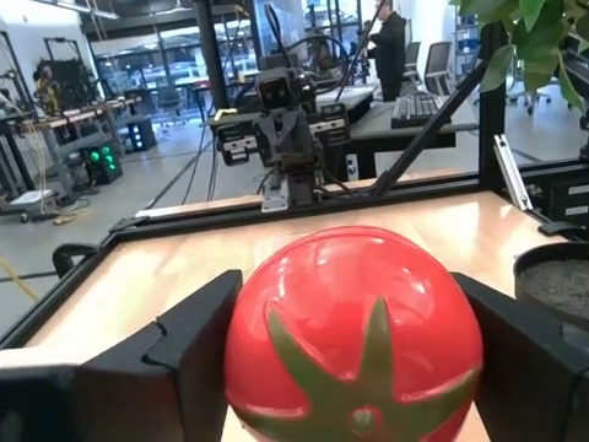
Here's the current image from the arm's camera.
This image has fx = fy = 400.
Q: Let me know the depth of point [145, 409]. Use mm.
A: 54 mm
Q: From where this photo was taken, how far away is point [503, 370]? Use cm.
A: 7.6 cm
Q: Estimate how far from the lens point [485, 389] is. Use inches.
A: 3.4 in
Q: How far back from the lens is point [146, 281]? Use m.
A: 0.605 m
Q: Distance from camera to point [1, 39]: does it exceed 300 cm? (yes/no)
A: yes
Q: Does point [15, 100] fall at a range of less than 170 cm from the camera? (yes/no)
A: no
